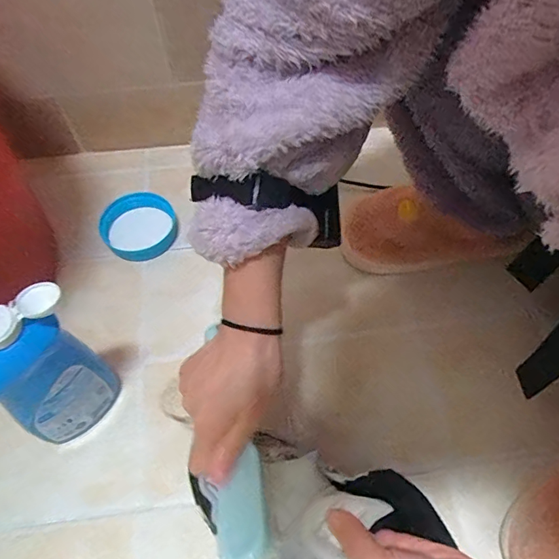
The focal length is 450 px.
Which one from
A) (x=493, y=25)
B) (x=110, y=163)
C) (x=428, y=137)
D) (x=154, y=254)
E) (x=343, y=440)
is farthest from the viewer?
(x=110, y=163)

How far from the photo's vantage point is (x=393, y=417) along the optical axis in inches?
19.42

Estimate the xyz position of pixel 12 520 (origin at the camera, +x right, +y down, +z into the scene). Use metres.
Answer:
(-0.252, 0.227, 0.426)

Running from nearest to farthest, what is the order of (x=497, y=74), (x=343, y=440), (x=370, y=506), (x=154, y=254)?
(x=497, y=74) → (x=370, y=506) → (x=343, y=440) → (x=154, y=254)

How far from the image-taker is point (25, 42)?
0.51 meters

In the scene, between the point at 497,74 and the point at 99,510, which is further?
the point at 99,510

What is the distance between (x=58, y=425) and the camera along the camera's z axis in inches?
16.78

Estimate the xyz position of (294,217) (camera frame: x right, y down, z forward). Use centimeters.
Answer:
(1.1, -4.4, 32.3)

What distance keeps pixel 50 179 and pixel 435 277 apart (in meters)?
0.54

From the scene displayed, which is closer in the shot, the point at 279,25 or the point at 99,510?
the point at 279,25

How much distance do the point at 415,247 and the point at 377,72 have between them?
297 mm

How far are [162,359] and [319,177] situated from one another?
29.6 centimetres

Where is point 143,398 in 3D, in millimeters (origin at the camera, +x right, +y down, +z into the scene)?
(-146, 128, 485)

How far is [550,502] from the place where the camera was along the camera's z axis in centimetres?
38.8

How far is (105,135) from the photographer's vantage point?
675 mm

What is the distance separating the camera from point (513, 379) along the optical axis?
487mm

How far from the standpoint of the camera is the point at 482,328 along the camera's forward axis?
0.52 m

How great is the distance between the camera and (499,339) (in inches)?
19.98

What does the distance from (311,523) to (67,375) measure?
0.24 metres

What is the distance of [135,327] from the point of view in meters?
0.54

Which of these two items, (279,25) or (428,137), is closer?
(279,25)

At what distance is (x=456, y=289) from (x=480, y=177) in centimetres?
16.4

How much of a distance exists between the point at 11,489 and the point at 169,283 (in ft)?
0.88
